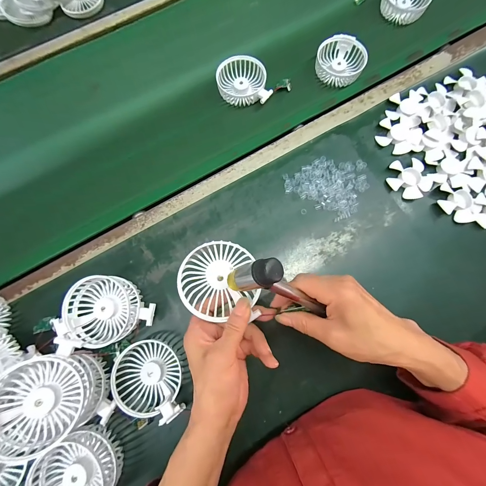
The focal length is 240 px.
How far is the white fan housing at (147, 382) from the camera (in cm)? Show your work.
Edges: (159, 341), (160, 425)
True size ≈ 11.3 cm
Size in pixels = √((160 − 159)² + (425 − 341)²) = 84 px
Depth = focal length × true size / size in pixels = 240 × 11.3 / 84 = 32.3 cm
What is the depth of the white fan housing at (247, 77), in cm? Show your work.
Edges: (218, 89), (272, 89)
True size ≈ 10.1 cm
Size in pixels = 272 − 218 = 54 px
Depth = focal length × true size / size in pixels = 240 × 10.1 / 54 = 44.9 cm
